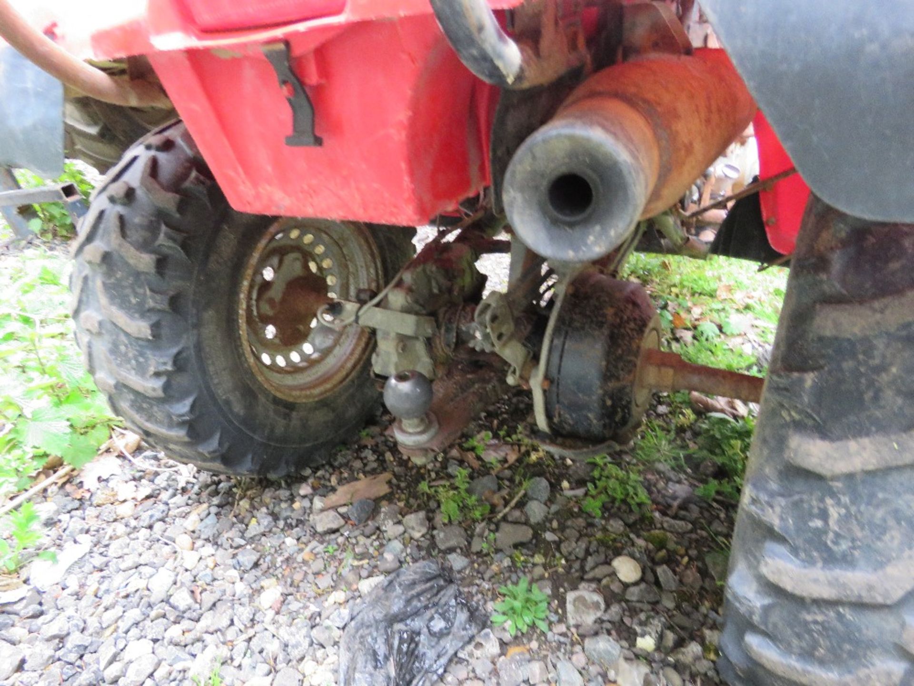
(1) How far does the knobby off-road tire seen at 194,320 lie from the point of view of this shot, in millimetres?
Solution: 1159 millimetres from the camera.
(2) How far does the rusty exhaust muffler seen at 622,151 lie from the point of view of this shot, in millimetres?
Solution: 663 millimetres from the camera.
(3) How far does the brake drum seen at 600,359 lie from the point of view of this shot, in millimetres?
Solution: 1069 millimetres from the camera.
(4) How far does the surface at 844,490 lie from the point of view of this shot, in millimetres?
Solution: 750 millimetres from the camera.
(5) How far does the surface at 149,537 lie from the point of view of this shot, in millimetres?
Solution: 1369 millimetres from the camera.
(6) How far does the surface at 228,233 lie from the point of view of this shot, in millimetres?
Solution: 1179 millimetres from the camera.
